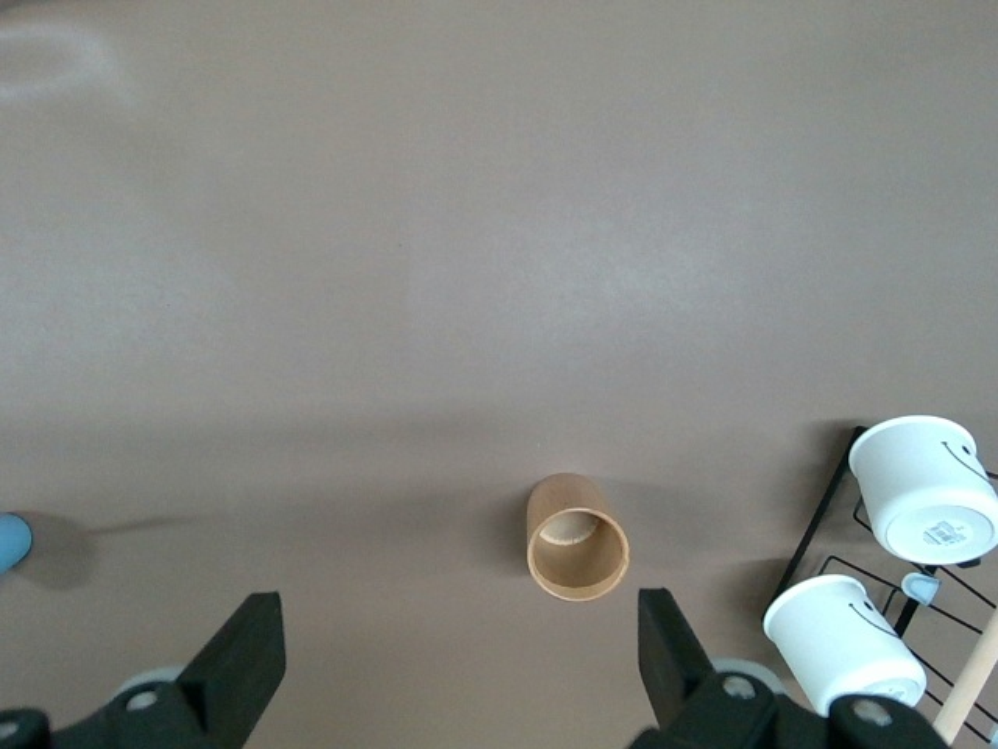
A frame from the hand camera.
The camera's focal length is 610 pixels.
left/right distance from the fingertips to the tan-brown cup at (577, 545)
right by 3 inches
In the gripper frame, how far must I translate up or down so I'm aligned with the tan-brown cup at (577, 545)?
down by 6 inches
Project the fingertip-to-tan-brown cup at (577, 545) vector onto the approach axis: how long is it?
roughly 16 inches
